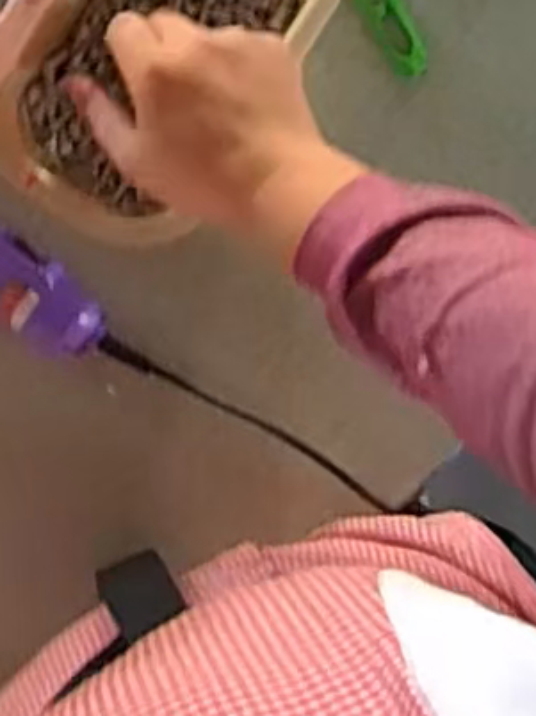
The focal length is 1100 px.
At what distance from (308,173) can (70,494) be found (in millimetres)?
261

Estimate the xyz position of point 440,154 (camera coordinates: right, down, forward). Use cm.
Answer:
(10.0, -11.8, 63.2)

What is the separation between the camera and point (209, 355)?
66.0 cm

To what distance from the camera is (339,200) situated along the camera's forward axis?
1.587 ft

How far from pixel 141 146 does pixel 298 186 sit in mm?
80

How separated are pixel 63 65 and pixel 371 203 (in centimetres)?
20.2

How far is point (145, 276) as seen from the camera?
661 mm

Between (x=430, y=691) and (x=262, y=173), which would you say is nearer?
(x=430, y=691)

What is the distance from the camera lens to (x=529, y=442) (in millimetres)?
422

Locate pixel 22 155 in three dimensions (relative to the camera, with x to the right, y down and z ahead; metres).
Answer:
(-0.128, -0.105, 0.566)

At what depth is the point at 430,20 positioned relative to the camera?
0.62 meters

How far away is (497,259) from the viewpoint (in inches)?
17.34

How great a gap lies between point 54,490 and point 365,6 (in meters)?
0.34

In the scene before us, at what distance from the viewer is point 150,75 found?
500 mm

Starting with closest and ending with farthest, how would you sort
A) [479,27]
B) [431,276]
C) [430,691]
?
[430,691] < [431,276] < [479,27]

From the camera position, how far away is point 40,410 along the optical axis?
25.76 inches

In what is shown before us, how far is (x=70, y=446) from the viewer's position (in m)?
0.66

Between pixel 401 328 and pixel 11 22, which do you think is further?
pixel 11 22

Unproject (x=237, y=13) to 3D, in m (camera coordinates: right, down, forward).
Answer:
(-0.016, -0.184, 0.578)

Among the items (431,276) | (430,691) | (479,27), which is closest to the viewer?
(430,691)

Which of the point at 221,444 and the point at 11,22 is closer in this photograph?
the point at 11,22

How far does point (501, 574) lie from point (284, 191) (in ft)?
0.71

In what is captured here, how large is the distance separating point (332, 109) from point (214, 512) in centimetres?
24.3
